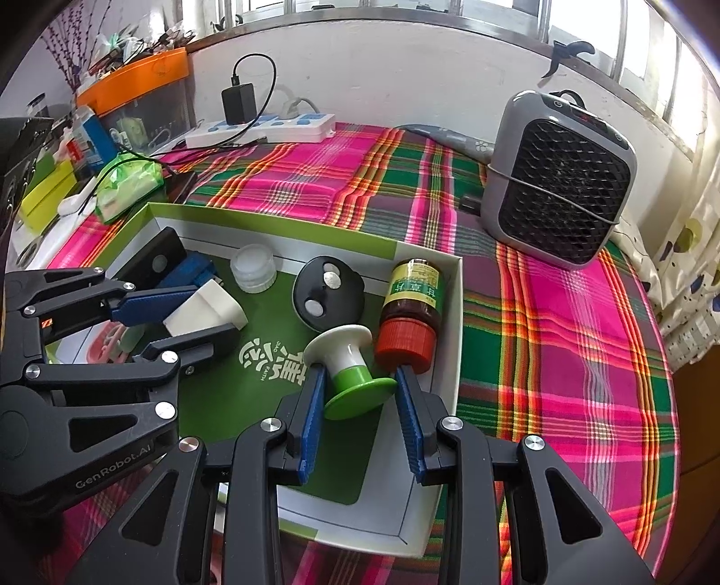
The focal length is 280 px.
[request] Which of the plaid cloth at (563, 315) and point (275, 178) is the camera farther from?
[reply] point (275, 178)
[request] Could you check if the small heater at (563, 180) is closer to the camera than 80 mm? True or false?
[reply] false
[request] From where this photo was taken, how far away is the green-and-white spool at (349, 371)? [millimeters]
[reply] approximately 109 mm
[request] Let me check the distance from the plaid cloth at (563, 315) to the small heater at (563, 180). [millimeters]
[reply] approximately 98 mm
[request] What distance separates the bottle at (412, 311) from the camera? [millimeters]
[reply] approximately 127 mm
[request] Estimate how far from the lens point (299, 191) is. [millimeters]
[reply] approximately 237 mm
